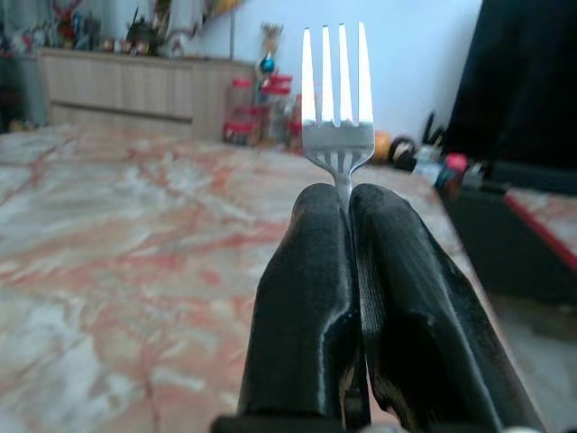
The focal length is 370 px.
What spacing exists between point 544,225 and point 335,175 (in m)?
0.60

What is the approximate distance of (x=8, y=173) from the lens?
0.53 meters

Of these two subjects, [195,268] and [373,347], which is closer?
[373,347]

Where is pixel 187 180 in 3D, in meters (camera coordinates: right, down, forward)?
(-0.157, -0.049, 0.573)

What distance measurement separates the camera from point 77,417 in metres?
0.20

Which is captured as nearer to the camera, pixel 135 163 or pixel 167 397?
pixel 167 397

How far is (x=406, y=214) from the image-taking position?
0.07 meters

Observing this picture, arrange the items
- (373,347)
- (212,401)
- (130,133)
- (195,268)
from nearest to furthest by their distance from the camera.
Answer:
(373,347) < (212,401) < (195,268) < (130,133)

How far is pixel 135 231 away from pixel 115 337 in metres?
0.17

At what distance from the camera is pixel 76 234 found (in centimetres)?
38.4

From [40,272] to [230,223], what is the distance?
20.0 centimetres

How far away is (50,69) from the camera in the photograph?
1224mm

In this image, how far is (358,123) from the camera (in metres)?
0.12

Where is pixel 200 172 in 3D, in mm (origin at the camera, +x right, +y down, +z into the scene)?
(-147, -67, 619)

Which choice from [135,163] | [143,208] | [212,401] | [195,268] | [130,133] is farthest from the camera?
[130,133]

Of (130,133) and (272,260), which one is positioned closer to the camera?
(272,260)

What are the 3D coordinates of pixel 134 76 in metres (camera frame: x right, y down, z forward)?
(-0.487, -0.434, 1.155)

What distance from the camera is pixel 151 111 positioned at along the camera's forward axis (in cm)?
118.6

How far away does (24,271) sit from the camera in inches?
12.42

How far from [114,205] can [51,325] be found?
0.23 metres

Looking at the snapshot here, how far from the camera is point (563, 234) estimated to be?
20.87 inches

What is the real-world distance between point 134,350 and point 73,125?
2.617 feet

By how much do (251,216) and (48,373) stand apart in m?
0.28
